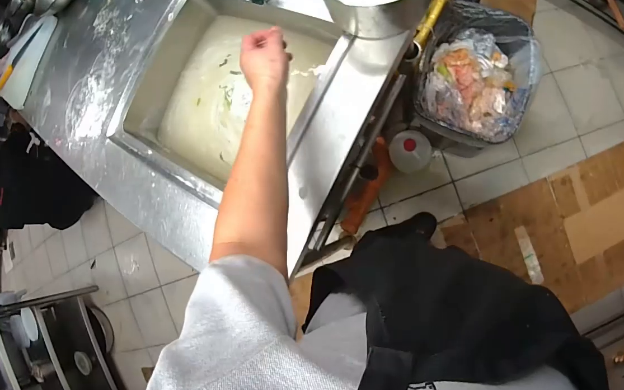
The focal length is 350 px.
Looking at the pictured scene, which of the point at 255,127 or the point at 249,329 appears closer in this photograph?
the point at 249,329

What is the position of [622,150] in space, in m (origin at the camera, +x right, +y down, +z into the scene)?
(1.343, -0.218, 1.043)

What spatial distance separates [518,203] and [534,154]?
0.717 ft

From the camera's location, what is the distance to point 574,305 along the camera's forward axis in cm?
108.9

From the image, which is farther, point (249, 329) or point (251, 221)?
point (251, 221)

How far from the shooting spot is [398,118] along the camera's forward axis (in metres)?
1.300

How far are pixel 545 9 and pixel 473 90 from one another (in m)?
0.869

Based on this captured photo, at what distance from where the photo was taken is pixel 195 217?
0.608 m

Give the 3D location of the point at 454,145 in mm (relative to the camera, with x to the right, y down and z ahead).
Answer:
(550, -197, 1251)

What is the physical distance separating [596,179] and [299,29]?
1.291 meters

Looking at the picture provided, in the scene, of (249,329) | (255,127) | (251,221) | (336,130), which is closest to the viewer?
(249,329)

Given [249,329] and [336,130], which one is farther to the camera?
[336,130]

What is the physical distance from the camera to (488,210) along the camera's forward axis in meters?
1.210

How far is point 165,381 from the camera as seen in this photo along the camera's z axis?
0.551 ft

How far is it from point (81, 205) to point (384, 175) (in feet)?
6.088

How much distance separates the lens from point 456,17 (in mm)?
843

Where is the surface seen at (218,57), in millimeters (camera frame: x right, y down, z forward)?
(-237, -331, 772)

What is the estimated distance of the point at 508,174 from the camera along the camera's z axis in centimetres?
118.7

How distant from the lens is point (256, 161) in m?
0.400

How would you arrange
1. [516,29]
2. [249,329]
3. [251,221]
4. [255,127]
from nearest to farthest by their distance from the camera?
[249,329] → [251,221] → [255,127] → [516,29]

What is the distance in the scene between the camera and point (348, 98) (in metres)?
0.541

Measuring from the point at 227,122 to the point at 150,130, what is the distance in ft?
0.723

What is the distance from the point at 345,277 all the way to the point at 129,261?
184.7cm
